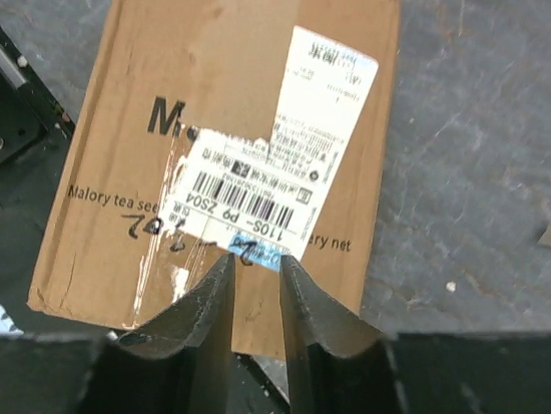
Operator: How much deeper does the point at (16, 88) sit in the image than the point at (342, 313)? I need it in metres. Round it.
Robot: roughly 0.23 m
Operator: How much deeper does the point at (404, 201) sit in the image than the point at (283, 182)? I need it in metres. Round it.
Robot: roughly 0.11 m
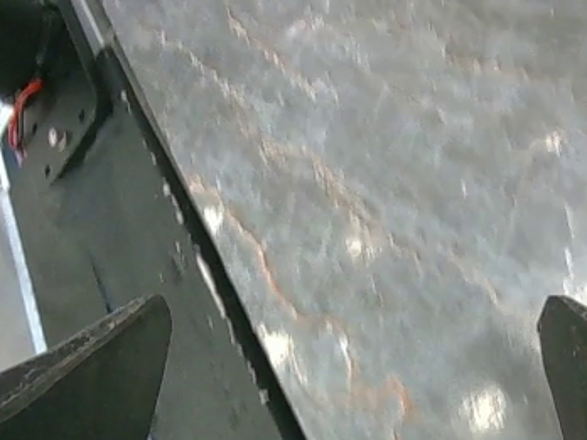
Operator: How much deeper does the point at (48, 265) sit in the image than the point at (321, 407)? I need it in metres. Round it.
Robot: roughly 0.15 m
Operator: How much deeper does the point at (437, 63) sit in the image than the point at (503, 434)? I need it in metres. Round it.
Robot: roughly 0.04 m
